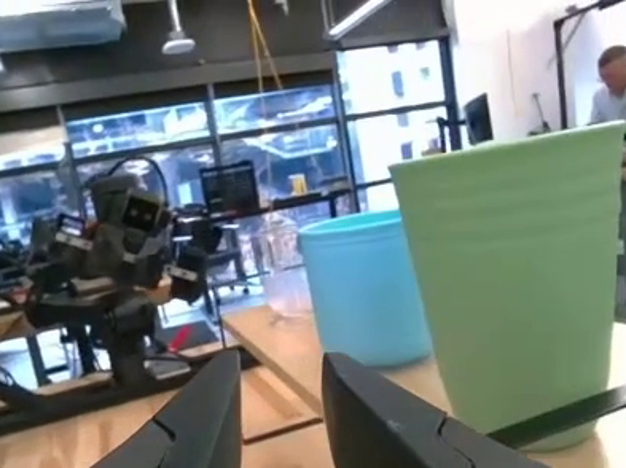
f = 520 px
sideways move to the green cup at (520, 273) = right: 9 centimetres
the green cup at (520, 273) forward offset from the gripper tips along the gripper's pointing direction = 8 centimetres
